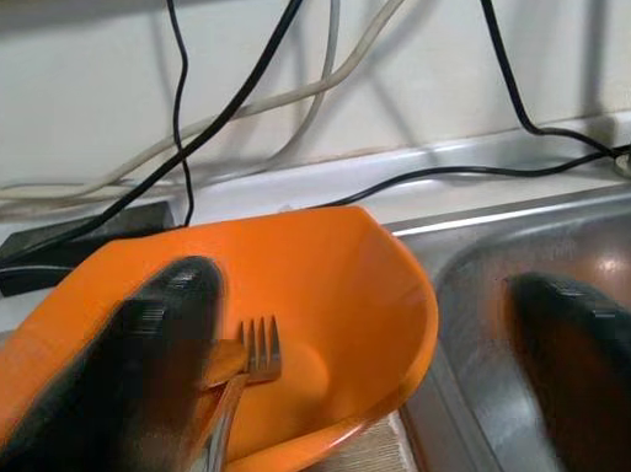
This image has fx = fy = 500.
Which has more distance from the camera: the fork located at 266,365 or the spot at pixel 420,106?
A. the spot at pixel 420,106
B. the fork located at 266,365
A. the spot at pixel 420,106
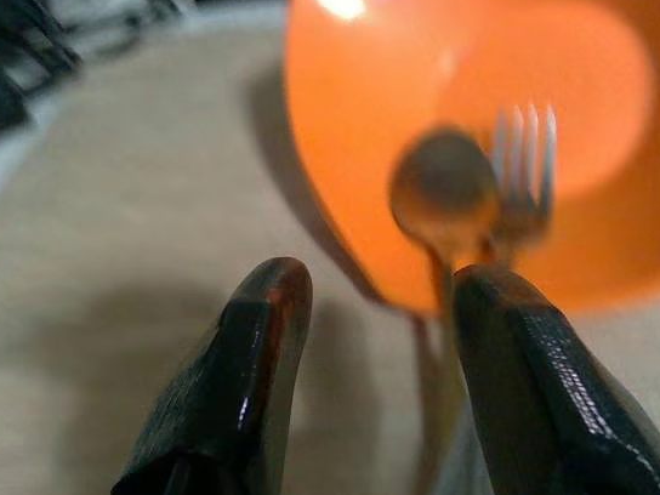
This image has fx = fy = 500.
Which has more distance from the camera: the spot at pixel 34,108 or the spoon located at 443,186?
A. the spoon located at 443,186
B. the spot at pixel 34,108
B. the spot at pixel 34,108
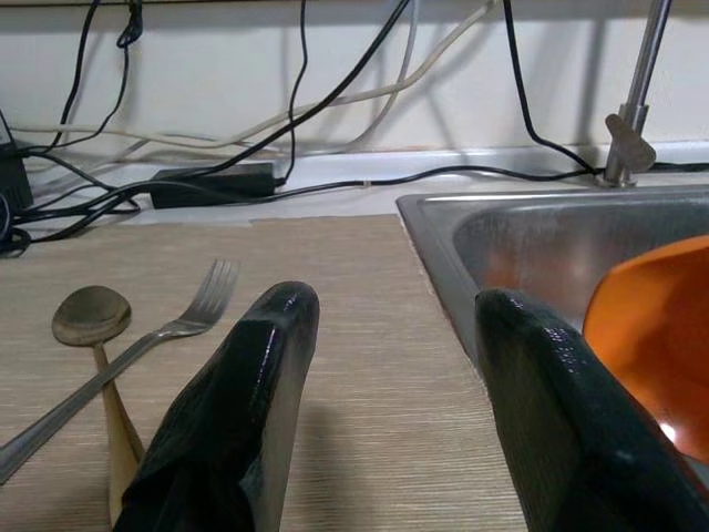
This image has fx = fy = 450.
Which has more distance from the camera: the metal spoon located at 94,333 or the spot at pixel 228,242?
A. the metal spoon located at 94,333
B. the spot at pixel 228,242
B. the spot at pixel 228,242
